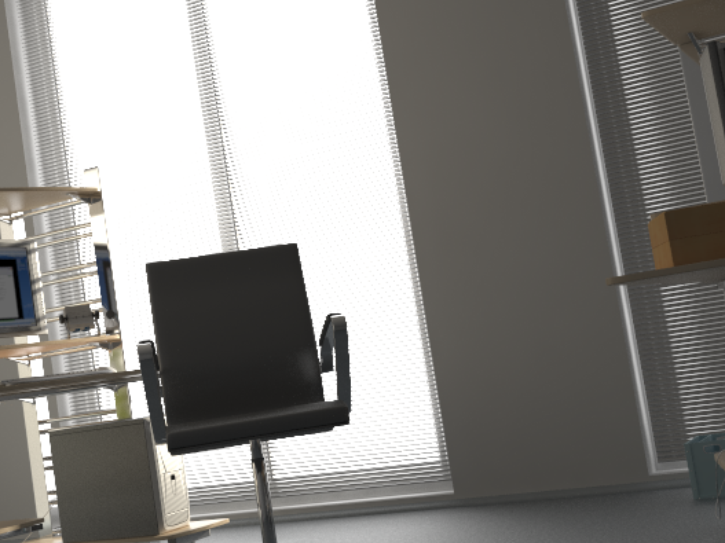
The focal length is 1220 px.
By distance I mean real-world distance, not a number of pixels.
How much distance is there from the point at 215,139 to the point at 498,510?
214cm

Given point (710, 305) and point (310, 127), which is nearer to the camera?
point (710, 305)

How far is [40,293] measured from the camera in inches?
185

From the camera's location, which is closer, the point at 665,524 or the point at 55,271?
the point at 665,524

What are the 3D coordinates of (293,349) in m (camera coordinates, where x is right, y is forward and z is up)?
(-0.21, 3.71, -0.24)

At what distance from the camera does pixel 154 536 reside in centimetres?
434

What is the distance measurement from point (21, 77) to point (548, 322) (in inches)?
118

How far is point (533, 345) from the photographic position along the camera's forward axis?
491 cm

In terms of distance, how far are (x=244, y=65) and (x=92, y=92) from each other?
972mm

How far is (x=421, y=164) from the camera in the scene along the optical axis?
512 centimetres

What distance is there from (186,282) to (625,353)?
6.11 ft

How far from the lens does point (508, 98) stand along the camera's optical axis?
195 inches

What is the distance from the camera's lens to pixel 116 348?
15.5ft

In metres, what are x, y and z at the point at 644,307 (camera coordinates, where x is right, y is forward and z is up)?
(1.09, 4.80, -0.14)

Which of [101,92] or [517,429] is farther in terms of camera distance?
[101,92]

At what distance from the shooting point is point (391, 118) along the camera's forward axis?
5352 millimetres

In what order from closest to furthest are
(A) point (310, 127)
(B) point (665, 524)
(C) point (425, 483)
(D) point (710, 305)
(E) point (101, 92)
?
(B) point (665, 524) < (D) point (710, 305) < (C) point (425, 483) < (A) point (310, 127) < (E) point (101, 92)

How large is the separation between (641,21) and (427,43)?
872 mm

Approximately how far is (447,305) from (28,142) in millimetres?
2410

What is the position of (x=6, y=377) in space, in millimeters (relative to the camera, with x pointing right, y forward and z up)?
(-1797, 6080, -535)

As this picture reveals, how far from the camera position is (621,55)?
4.83 metres

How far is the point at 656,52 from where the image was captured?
15.7 ft

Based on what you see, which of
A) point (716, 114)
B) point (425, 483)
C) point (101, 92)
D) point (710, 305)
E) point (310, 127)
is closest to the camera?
point (716, 114)
